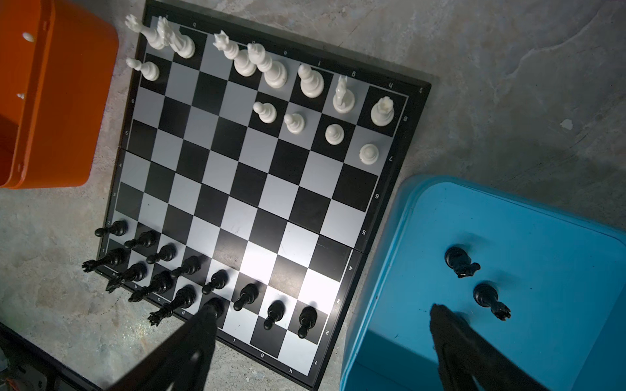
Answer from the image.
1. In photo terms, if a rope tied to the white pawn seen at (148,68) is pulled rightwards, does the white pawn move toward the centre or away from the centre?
Toward the centre.
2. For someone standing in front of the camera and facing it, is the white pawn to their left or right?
Right.
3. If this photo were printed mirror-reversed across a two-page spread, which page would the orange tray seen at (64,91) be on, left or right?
Right.
